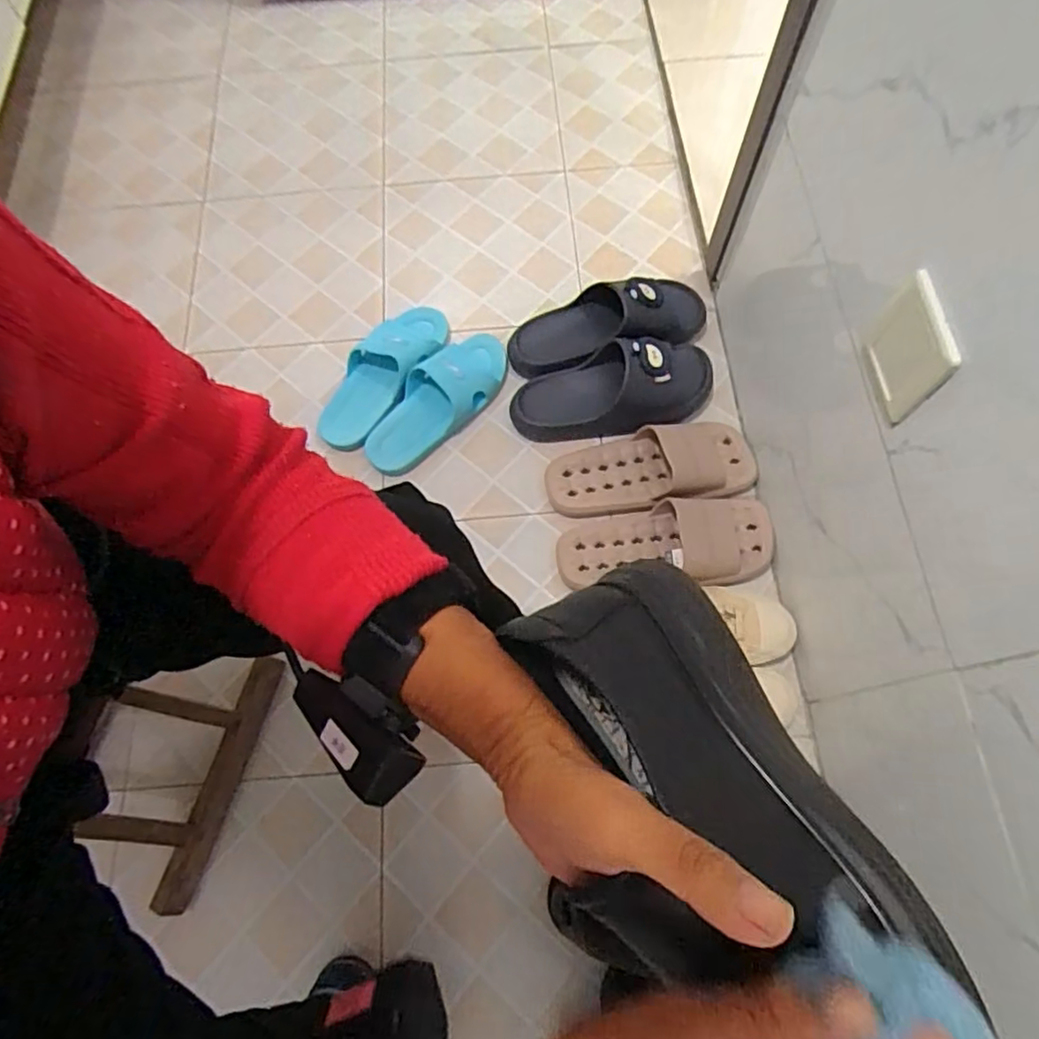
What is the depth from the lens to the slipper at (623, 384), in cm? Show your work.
Edges: (509, 412), (713, 368)
True span across the line of sight ≈ 27.8 cm
Span in the image = sqrt((713 - 509)^2 + (412 - 368)^2) = 209 px
Focal length ≈ 640 px
Distance from the camera = focal length * true span / span in the image = 640 * 27.8 / 209 = 85.1 cm
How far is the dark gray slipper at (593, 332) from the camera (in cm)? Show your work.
Edges: (507, 345), (703, 300)
True span across the line of sight ≈ 28.3 cm
Span in the image = sqrt((703 - 507)^2 + (345 - 300)^2) = 201 px
Distance from the camera = focal length * true span / span in the image = 640 * 28.3 / 201 = 90.1 cm
